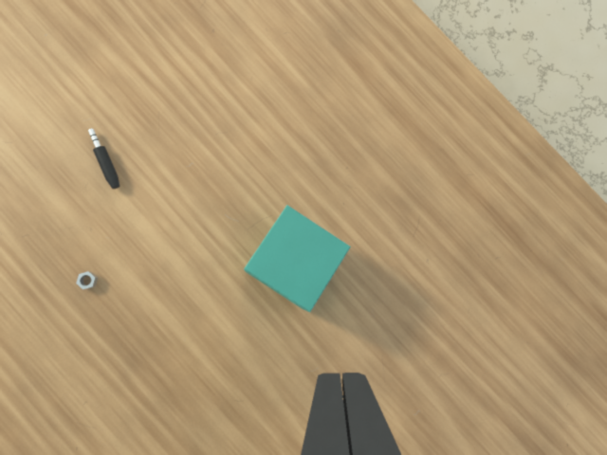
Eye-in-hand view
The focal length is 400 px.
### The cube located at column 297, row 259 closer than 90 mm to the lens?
no

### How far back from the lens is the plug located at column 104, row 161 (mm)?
about 252 mm

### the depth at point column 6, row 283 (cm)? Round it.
about 24 cm

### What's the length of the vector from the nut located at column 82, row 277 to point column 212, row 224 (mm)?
about 84 mm

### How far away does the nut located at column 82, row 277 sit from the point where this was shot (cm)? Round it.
about 25 cm

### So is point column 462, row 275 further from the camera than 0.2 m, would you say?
yes

